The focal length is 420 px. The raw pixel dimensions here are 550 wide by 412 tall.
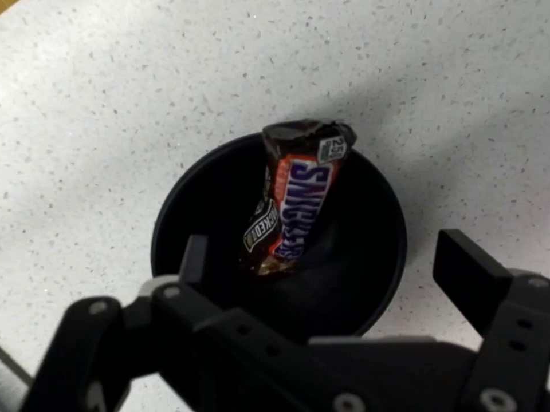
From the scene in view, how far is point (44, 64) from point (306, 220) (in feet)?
0.526

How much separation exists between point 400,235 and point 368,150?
0.070 m

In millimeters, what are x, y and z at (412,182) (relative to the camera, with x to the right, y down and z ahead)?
(84, -14, 265)

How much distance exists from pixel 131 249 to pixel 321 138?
0.146 metres

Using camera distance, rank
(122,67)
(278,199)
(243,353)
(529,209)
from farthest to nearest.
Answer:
(529,209) → (122,67) → (278,199) → (243,353)

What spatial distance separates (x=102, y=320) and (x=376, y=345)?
0.210 ft

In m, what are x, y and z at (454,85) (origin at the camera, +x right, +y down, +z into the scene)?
(0.103, -0.070, 0.249)

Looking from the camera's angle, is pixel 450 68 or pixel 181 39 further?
pixel 450 68

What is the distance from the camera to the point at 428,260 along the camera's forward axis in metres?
0.284

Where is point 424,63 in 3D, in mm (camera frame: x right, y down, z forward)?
(84, -81, 243)

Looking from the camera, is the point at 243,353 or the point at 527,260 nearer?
the point at 243,353

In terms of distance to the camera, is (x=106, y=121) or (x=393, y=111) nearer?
(x=106, y=121)

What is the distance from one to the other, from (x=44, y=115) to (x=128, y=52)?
0.190 ft

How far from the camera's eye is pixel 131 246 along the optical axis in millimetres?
251

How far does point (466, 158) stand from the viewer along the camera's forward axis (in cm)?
26.5

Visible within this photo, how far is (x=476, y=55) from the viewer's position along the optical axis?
24.6cm

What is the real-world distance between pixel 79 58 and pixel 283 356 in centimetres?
20.1

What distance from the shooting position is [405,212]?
0.270m

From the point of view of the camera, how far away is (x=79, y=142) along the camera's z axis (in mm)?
228

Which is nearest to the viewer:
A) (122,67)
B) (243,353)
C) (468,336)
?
(243,353)

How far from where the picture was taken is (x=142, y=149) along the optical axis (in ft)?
0.767

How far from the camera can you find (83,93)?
0.722ft

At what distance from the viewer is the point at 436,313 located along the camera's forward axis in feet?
0.977
